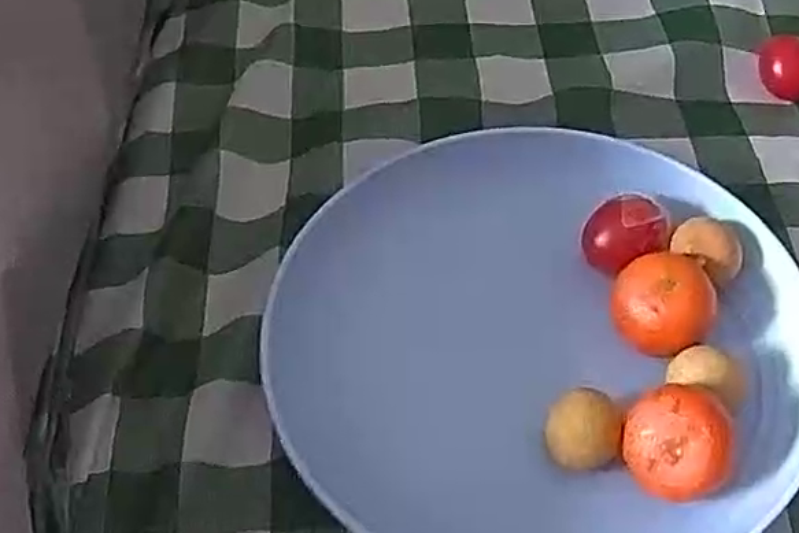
Question: dist the blue plate @ (437,303) to the smaller pale yellow fruit @ (583,426)?
Answer: 7.8 cm or so.

Question: Judging by the image, how wide do you think the orange @ (666,298) is?
Answer: Around 3.7 cm, I'd say.

Question: Which lies at a shorter distance from the camera: the blue plate @ (437,303) or the smaller pale yellow fruit @ (583,426)?
Answer: It's the smaller pale yellow fruit.

Question: How far off is the orange @ (666,298) from whoever took this picture?
Answer: The orange @ (666,298) sits about 33.1 cm away.

